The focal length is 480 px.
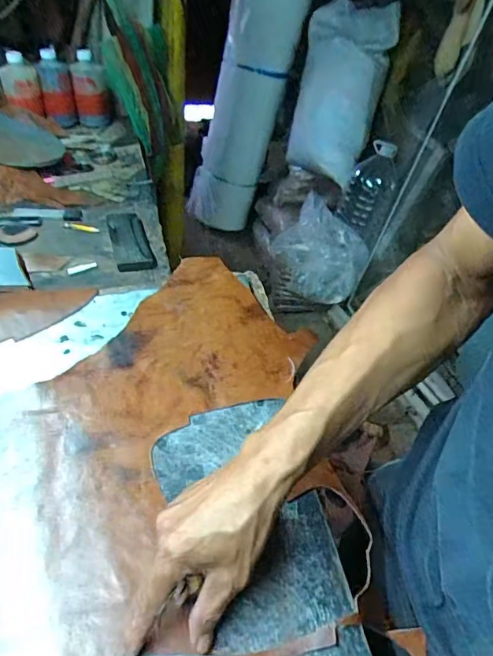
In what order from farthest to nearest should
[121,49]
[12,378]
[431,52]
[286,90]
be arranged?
[286,90] → [431,52] → [121,49] → [12,378]

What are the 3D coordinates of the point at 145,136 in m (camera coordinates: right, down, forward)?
(-0.229, -0.434, 1.075)

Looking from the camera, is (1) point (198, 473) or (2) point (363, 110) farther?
(2) point (363, 110)

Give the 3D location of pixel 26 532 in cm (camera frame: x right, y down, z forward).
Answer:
(-18.5, 17.2, 40.0)

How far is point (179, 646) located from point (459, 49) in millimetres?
1680

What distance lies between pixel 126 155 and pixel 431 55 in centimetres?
141.1

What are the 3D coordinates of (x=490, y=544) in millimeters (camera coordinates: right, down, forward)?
(136, 121, 266)

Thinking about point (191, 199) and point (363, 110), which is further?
point (191, 199)

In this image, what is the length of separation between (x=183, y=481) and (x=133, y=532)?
6.1 cm

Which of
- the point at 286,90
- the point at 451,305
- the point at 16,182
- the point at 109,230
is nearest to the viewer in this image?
the point at 451,305

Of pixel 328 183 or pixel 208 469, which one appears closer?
pixel 208 469

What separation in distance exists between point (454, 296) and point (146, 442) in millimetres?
308

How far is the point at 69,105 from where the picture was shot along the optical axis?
106.0 cm

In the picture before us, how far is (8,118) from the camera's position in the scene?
0.979 m

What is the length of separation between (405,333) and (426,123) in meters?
1.699

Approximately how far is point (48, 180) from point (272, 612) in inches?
32.37

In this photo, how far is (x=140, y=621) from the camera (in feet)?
1.064

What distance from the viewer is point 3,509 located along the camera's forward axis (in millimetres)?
414

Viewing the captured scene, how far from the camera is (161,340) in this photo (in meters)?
0.551

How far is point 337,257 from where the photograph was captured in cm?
175.9

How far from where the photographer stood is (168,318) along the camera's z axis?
0.574 meters

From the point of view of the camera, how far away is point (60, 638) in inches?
13.64

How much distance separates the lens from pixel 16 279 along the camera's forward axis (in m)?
0.636
